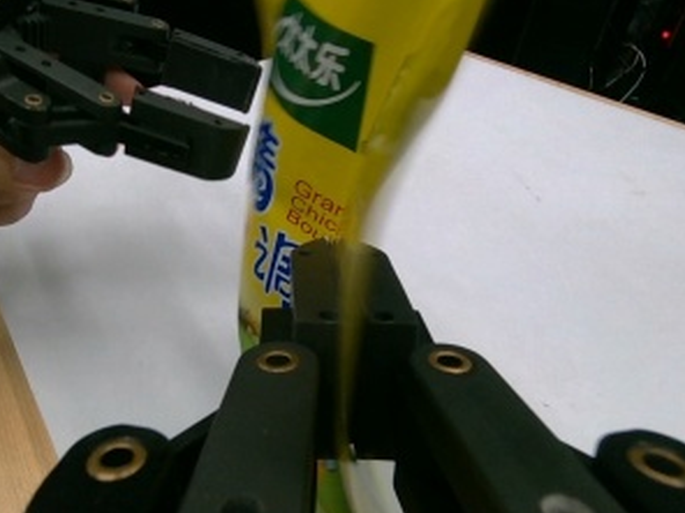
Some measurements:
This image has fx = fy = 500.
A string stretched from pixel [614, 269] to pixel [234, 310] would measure 8.3 inches.
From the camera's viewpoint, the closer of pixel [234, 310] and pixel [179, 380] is pixel [179, 380].
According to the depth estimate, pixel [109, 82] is 8.0 inches from the camera.
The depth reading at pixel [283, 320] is 3.8 inches.
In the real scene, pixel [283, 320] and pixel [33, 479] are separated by 6.2 inches, point to point.
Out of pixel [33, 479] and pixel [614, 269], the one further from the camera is pixel [614, 269].
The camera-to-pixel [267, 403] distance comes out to 2.5 inches.
